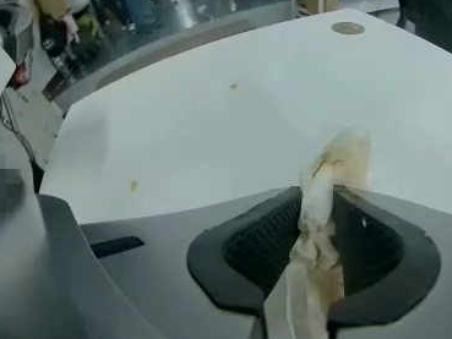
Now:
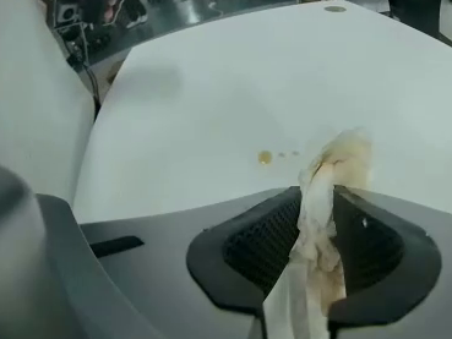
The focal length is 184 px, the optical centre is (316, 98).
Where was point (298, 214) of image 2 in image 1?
on the gripper
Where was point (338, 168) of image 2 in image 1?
moved
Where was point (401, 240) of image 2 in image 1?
on the gripper
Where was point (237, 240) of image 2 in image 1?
on the gripper
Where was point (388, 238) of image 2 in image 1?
on the gripper
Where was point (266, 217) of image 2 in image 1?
on the gripper
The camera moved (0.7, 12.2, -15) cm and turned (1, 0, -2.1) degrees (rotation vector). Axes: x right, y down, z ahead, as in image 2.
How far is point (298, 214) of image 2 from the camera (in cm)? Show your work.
Match in image 1: it moves with the camera, so can't triangulate
Depth ≈ 9.9 cm
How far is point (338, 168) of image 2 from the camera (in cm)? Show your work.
Match in image 1: it moved, so can't triangulate
Depth ≈ 11.2 cm
